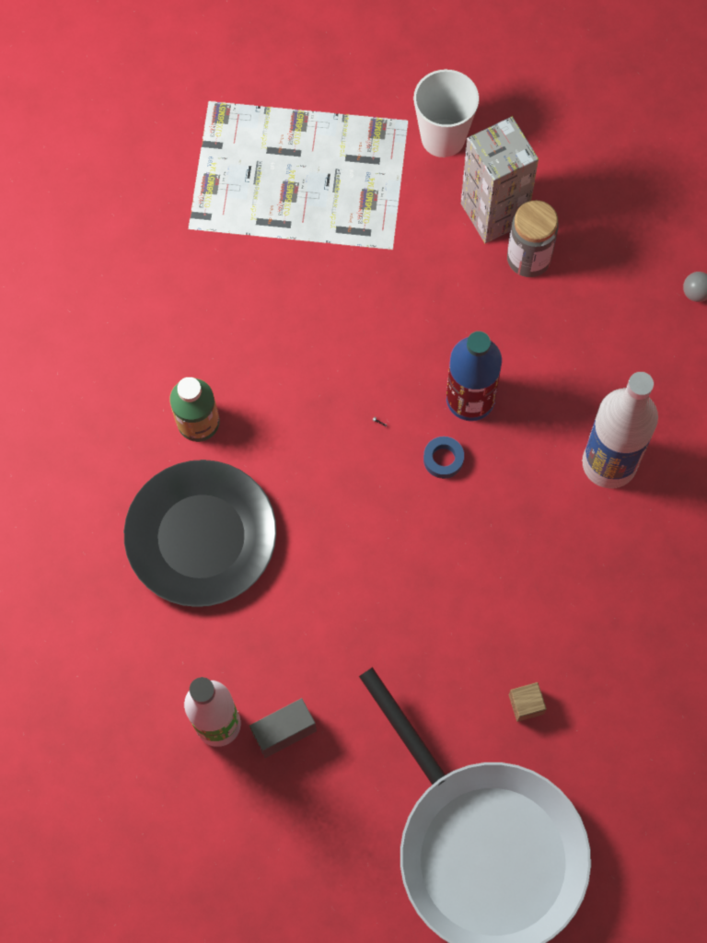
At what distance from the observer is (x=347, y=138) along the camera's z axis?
2597 millimetres

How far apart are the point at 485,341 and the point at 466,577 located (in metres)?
0.33

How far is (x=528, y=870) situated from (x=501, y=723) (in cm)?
19.3

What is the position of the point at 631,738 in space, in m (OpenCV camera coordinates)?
(0.365, 0.349, 2.315)

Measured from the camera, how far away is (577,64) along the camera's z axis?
8.632 feet

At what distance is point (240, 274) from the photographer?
253.0 cm

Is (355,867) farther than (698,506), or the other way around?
(698,506)

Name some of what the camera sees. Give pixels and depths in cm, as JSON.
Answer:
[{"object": "box", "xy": [497, 178], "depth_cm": 235.8}, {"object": "ball", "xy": [696, 286], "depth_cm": 247.2}]

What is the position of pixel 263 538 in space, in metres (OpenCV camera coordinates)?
(-0.121, 0.090, 2.389)

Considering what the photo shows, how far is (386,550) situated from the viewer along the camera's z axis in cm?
239.9

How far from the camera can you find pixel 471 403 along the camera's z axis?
2391 mm

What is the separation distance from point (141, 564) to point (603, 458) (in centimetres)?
63.3

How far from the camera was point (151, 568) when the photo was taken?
238.1cm

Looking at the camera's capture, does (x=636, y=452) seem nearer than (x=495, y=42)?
Yes

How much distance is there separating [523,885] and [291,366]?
77.6 cm

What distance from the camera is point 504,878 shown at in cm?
225.7

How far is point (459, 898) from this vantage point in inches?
88.56

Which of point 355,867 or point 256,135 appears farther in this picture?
point 256,135
